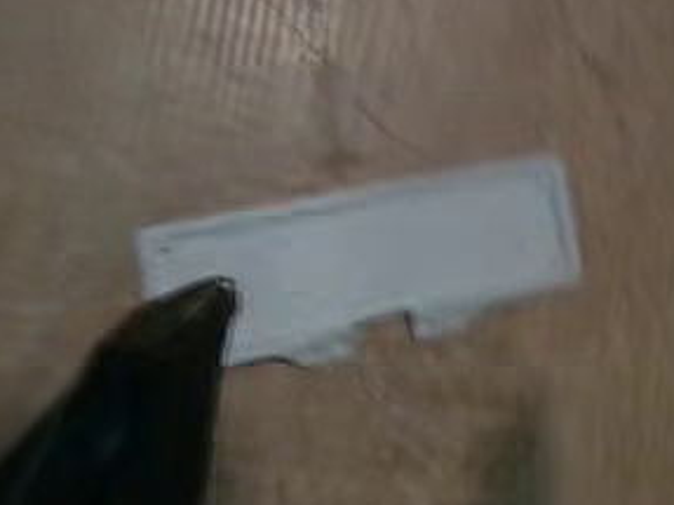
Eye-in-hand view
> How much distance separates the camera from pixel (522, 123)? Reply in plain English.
Pixel (522, 123) appears at a camera distance of 18.0 centimetres.
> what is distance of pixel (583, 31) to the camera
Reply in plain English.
Seen from the camera, pixel (583, 31) lies at a depth of 18.2 centimetres.
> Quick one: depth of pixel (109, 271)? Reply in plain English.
The camera is separated from pixel (109, 271) by 16.9 centimetres.
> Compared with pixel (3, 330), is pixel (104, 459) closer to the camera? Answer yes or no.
yes
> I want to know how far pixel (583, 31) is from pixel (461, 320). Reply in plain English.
The Euclidean distance from pixel (583, 31) to pixel (461, 320) measures 6.2 centimetres.
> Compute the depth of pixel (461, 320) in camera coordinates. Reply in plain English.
The distance between the lens and pixel (461, 320) is 17.8 centimetres.
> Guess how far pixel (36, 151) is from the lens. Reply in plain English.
The range from the camera to pixel (36, 151) is 16.7 centimetres.
